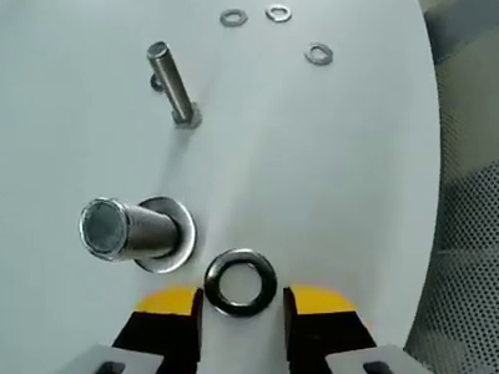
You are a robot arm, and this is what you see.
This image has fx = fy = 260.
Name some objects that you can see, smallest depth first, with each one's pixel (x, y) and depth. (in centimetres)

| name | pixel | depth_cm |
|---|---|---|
| metal bolt | [115, 230] | 6.8 |
| yellow object | [307, 299] | 8.8 |
| yellow object | [175, 301] | 9.0 |
| metal washer | [176, 211] | 12.3 |
| metal bolt | [185, 114] | 13.6 |

